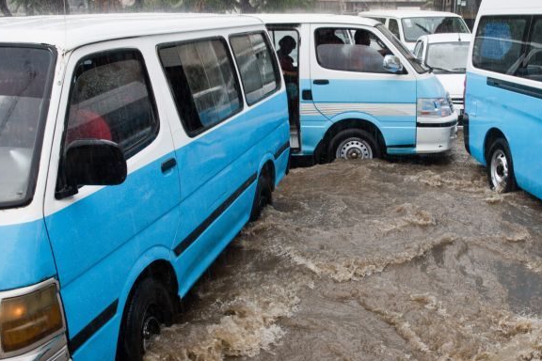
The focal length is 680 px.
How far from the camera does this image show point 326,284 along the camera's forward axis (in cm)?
544

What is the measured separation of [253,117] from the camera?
606 centimetres

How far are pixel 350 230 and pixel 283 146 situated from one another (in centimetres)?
129

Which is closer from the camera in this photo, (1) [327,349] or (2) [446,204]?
(1) [327,349]

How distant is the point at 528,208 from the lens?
728 centimetres

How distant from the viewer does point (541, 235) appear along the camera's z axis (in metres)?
6.44

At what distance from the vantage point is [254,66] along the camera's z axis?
256 inches

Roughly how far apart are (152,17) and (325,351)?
8.61 ft

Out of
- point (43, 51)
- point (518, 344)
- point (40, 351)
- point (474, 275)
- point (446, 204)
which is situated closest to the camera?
point (40, 351)

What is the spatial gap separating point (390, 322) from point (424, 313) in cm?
31

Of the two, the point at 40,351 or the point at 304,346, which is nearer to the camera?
the point at 40,351

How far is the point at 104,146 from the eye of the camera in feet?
9.77

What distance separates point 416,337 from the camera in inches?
176

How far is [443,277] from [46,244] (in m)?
3.64

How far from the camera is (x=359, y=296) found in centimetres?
519

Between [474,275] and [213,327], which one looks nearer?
[213,327]

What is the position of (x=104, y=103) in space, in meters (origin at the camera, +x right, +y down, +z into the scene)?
(-0.84, -0.39, 3.59)

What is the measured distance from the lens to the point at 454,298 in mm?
5121

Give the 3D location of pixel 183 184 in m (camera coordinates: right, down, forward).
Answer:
(-0.54, 0.03, 4.29)

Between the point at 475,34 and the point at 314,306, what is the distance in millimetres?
5150

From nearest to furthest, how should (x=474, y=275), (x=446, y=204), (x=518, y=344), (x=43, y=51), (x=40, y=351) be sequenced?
(x=40, y=351) → (x=43, y=51) → (x=518, y=344) → (x=474, y=275) → (x=446, y=204)

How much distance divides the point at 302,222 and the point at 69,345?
166 inches

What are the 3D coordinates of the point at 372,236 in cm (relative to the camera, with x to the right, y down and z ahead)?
(99, 55, 654)
